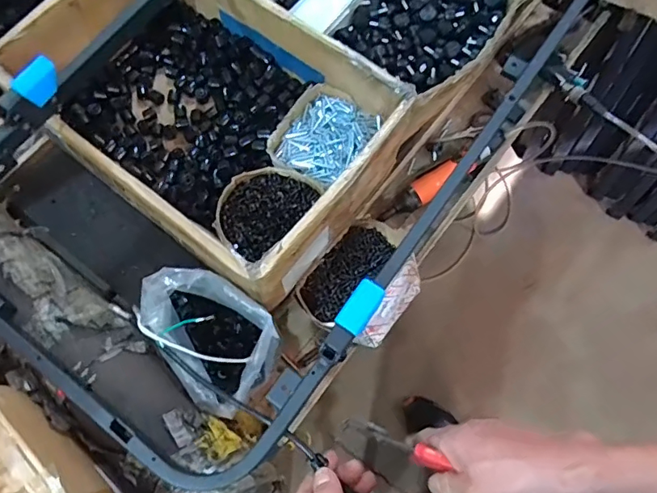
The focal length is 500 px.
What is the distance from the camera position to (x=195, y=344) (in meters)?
0.640

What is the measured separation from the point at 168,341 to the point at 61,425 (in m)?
0.136

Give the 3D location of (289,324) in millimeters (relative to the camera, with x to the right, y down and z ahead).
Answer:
(-62, 123, 783)

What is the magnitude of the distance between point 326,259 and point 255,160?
0.195 meters

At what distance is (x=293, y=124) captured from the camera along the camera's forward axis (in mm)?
784

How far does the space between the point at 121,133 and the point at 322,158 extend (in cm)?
34.7

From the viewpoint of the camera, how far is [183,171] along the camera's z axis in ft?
2.590

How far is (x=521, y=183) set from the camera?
1.621 meters

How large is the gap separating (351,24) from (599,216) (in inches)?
45.08

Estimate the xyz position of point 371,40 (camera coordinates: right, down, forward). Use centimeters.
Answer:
(7.2, -35.3, 85.2)

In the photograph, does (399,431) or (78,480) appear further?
(399,431)

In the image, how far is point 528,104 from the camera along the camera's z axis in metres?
0.970

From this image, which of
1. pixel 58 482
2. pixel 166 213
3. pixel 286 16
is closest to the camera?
pixel 58 482

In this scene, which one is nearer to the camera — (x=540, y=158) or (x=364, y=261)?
(x=364, y=261)

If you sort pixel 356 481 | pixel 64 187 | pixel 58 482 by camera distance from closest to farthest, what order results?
1. pixel 58 482
2. pixel 356 481
3. pixel 64 187

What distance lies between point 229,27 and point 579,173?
1.235 m

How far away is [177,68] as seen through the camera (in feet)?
2.828

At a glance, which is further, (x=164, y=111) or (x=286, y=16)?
(x=164, y=111)

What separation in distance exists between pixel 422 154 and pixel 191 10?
0.484 metres

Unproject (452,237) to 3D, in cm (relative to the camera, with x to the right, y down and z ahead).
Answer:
(35.7, -2.7, 145.8)

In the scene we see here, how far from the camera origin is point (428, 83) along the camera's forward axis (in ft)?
2.722

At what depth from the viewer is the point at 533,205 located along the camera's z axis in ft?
5.373

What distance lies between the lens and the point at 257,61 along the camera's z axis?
835mm
